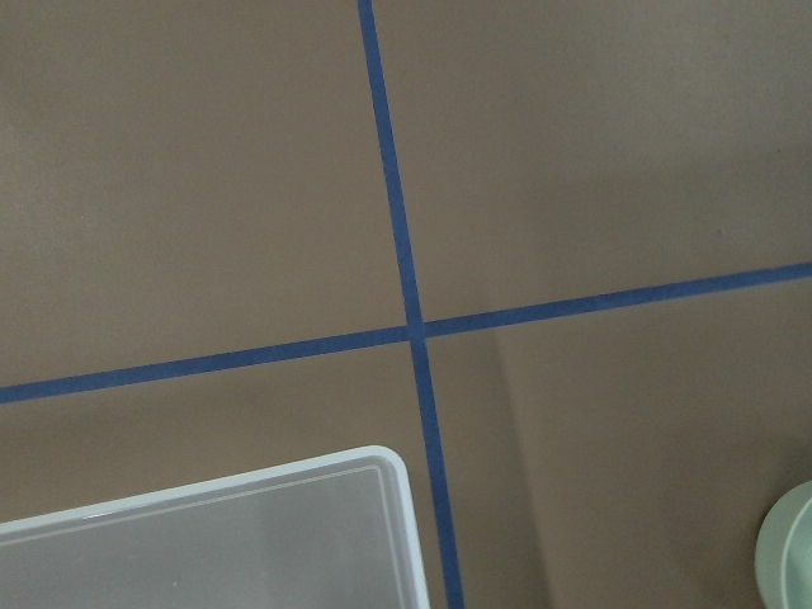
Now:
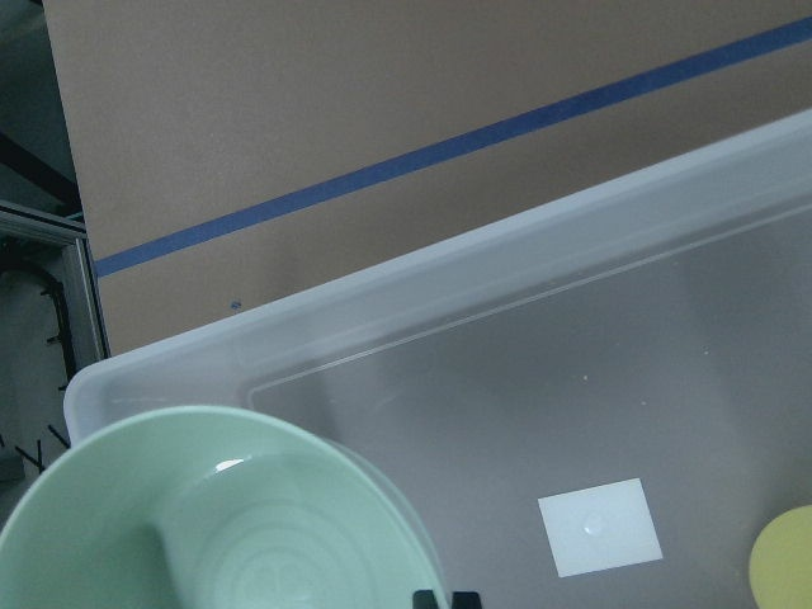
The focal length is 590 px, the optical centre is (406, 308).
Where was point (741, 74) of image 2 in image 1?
[335, 354]
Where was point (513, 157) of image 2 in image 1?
[163, 390]
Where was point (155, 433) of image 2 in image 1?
out of view
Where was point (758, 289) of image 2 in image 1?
[321, 519]
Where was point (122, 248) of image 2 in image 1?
out of view
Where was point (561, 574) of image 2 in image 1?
out of view
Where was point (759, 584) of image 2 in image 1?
out of view
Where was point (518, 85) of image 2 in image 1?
[177, 332]
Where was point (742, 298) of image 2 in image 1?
[309, 525]
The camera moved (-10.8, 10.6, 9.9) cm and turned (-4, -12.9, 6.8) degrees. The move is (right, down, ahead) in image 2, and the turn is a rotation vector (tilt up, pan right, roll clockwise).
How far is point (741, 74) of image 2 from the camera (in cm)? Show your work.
Match in image 1: (335, 354)
Lens distortion: small
Without the rotation = (335, 354) rotated by (4, 12.9, -6.8) degrees = (472, 313)
Shift in x = 472 - 741 = -269 px
Pixels from centre = 472 - 406 = 66 px
Depth = (focal length * move right - pixels from centre * move ahead) / shift = (590 * (-10.8) - 66 * 9.9) / (-269) = (-6372 - 653.4) / (-269) = -7025.4 / (-269) = 26.1 cm
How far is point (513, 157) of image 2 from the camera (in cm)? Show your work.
Match in image 1: (163, 390)
Lens distortion: small
Without the rotation = (163, 390) rotated by (4, 12.9, -6.8) degrees = (317, 363)
Shift in y = 363 - 157 = 206 px
Pixels from centre = 363 - 308 = 55 px
Depth = (focal length * move down - pixels from centre * move ahead) / shift = (590 * 10.6 - 55 * 9.9) / 206 = (6254 - 544.5) / 206 = 5709.5 / 206 = 27.7 cm
